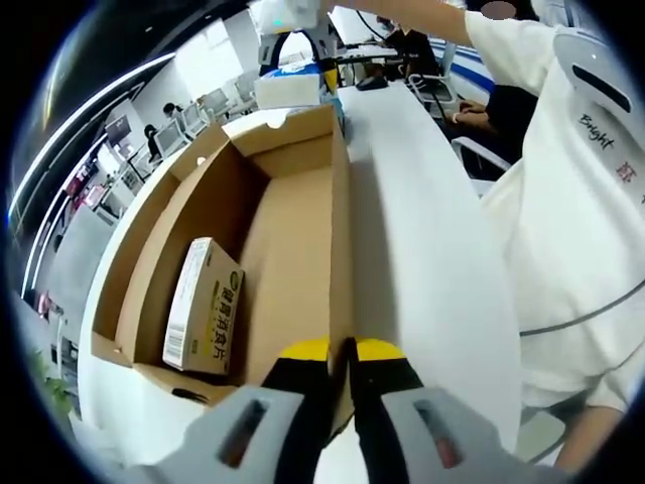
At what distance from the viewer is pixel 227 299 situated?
0.603ft

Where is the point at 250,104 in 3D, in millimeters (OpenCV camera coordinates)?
(-1365, -2217, 2595)

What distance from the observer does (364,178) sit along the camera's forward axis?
0.27 meters

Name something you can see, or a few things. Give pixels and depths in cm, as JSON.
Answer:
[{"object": "small carton", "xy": [202, 306], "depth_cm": 14.7}]

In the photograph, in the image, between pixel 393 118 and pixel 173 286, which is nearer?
pixel 173 286

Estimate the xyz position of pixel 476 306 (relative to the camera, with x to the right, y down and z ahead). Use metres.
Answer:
(0.119, 0.052, 0.149)

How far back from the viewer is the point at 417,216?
0.21 meters

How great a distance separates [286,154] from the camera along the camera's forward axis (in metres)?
0.27

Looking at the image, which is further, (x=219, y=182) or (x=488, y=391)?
(x=219, y=182)

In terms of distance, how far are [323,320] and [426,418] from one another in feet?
0.43

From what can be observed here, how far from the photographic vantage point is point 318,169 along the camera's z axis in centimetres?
28.9

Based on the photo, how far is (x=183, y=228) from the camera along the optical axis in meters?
0.17

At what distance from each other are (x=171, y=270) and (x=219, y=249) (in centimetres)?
5.3

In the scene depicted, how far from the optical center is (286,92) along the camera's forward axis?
23.2cm

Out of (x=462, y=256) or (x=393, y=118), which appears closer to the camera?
(x=462, y=256)

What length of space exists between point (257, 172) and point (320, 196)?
0.12 metres

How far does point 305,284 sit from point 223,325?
9.1cm

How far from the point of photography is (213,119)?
281.9 centimetres
